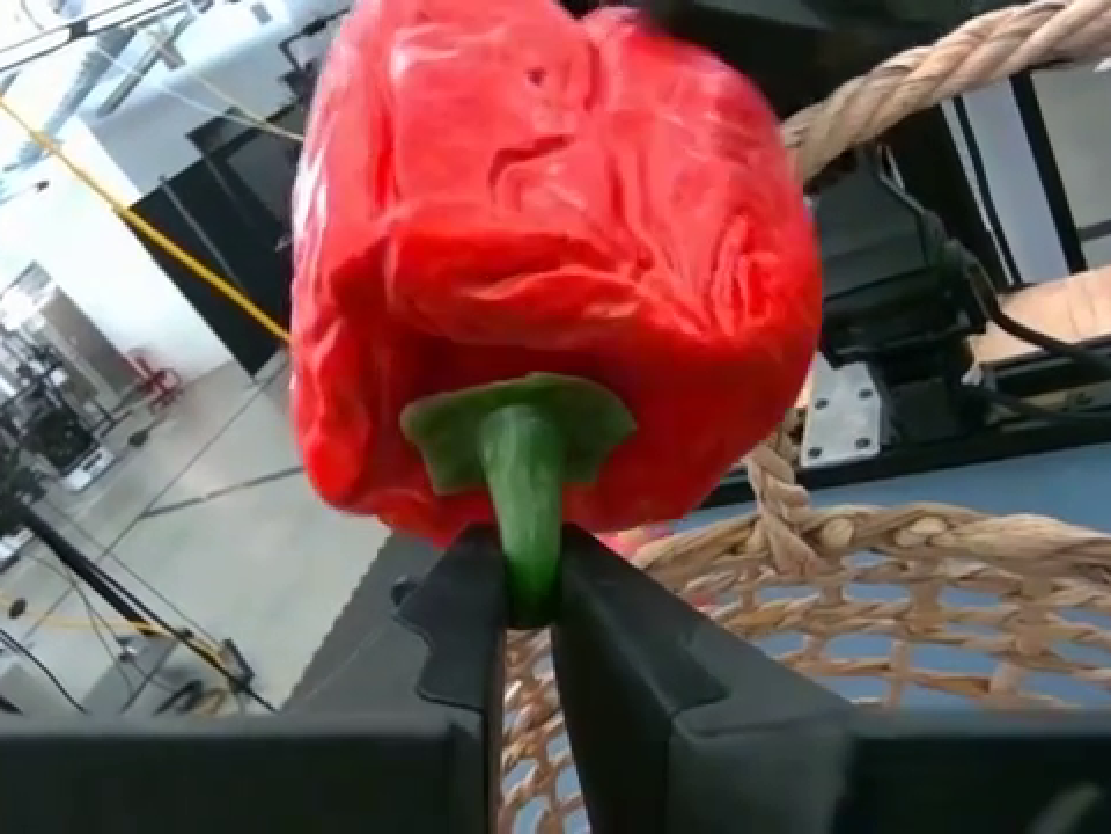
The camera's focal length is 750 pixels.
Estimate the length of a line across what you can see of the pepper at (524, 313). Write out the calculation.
Real span ≈ 7.3 cm
Opposite edges: (292, 313), (820, 313)
Apparent span = 820 − 292 = 528 px
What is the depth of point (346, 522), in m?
3.03
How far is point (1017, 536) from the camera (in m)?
0.17
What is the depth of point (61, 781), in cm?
3.5
